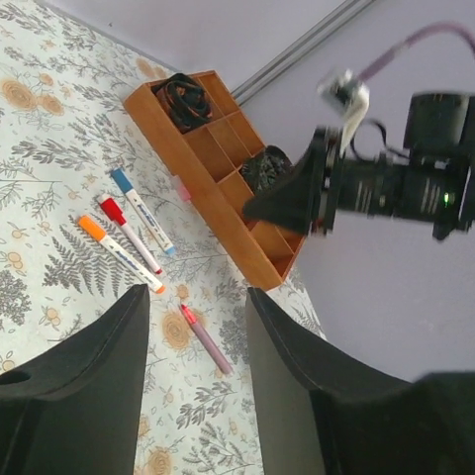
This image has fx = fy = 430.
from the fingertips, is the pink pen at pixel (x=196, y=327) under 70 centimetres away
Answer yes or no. Yes
